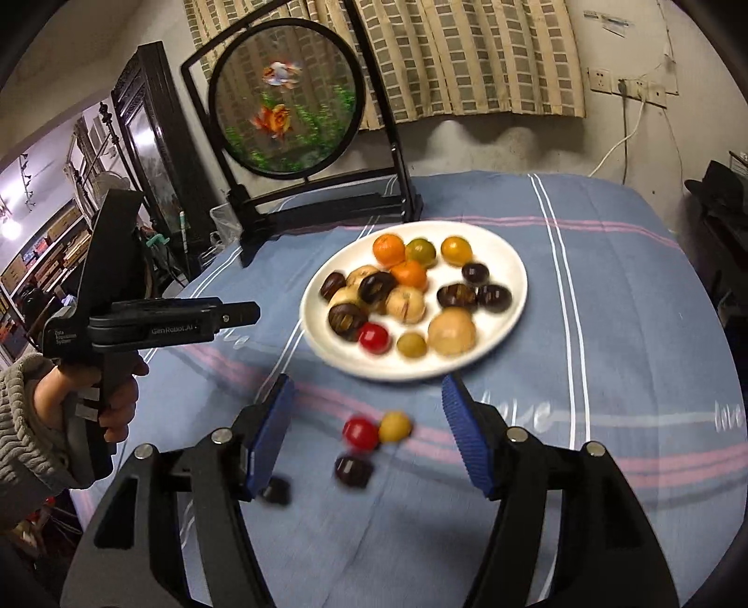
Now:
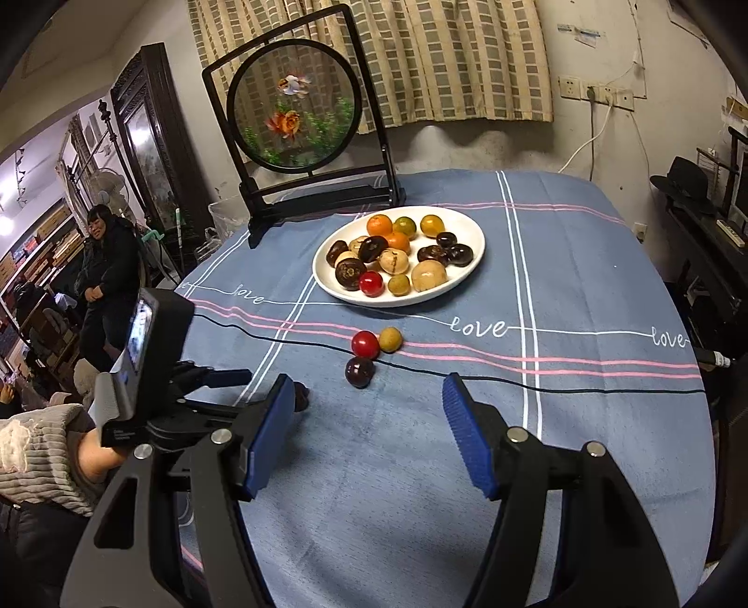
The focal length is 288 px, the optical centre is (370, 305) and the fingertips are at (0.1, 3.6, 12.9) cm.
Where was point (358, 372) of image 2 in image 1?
[351, 472]
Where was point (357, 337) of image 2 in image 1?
[350, 425]
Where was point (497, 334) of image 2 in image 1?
[540, 424]
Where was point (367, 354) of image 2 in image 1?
[363, 446]
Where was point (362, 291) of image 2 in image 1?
[361, 349]
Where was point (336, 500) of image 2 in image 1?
out of view
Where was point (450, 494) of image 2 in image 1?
out of view
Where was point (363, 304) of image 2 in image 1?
[361, 372]
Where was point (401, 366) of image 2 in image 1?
[408, 464]
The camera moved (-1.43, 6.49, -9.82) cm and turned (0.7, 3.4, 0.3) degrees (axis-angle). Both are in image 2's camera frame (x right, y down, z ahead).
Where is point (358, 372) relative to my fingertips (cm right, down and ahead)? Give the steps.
Same point in image 1: (351, 472)
Lens distortion: too large to triangulate
Estimated depth ≈ 28.4 cm
Right of the camera = (x − centre x) × depth ÷ focal length = (358 − 370) × 28.4 ÷ 288 = -1.2 cm
Down from the camera = (y − centre y) × depth ÷ focal length = (372 − 305) × 28.4 ÷ 288 = 6.6 cm
From the fingertips = (right, down, depth) − fingertips = (-1.2, 6.6, 28.4) − (0.1, 3.6, 12.9) = (-1.3, 3.0, 15.5) cm
Between the fingers? no
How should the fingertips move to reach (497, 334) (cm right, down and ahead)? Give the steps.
Same point in image 1: (540, 424)
Lens distortion: too large to triangulate
Estimated depth ≈ 28.9 cm
Right of the camera ≈ 13.8 cm
Down from the camera ≈ 3.1 cm
From the fingertips = (right, down, depth) − fingertips = (13.8, 3.1, 28.9) − (0.1, 3.6, 12.9) = (13.7, -0.5, 16.0) cm
Between the fingers? no
